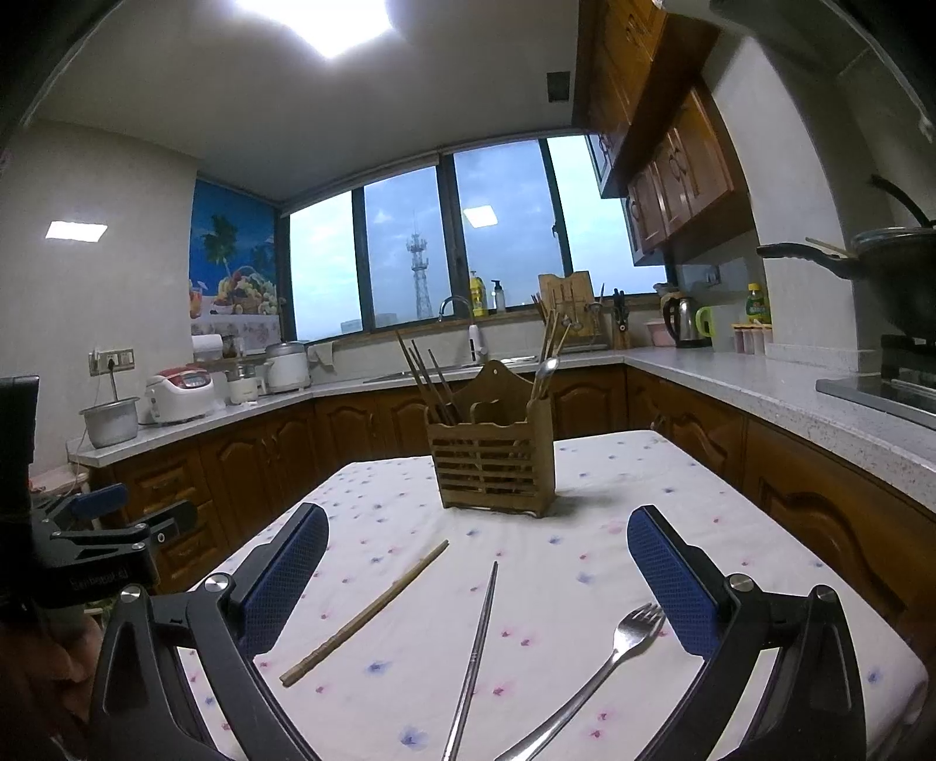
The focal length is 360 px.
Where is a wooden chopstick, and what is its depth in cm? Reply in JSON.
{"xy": [320, 654], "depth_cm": 20.3}
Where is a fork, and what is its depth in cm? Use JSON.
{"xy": [642, 624], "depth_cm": 19.5}
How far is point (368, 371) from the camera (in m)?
2.080
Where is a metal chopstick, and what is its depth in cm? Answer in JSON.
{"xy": [463, 706], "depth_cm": 15.8}
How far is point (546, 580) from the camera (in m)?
0.278
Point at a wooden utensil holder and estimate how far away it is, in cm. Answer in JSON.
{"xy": [495, 463], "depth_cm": 41.1}
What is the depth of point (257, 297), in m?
2.005
